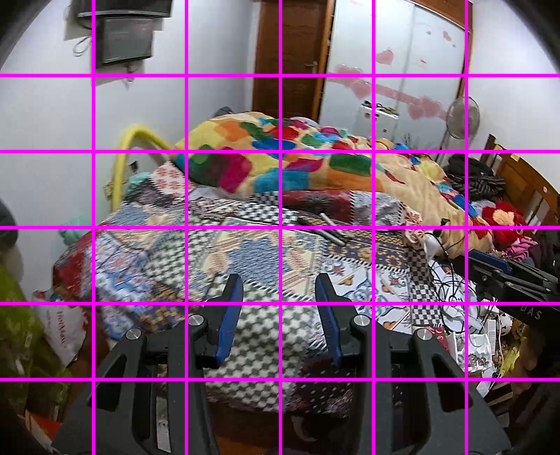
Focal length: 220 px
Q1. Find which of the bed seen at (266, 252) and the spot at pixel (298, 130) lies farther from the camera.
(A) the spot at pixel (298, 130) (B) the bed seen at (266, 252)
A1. A

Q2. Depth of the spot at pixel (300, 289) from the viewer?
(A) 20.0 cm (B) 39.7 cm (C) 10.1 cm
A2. B

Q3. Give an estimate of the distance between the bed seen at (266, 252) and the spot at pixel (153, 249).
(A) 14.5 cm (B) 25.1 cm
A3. B

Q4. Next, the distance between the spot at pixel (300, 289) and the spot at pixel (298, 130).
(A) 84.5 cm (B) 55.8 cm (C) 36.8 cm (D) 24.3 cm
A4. A

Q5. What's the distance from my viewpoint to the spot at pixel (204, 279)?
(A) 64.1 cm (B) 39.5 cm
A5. B

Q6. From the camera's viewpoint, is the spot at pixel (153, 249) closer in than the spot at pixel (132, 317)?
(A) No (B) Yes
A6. A

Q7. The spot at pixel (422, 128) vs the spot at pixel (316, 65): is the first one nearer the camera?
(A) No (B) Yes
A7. B

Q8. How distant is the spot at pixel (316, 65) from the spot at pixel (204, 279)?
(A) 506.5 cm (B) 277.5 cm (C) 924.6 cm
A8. B

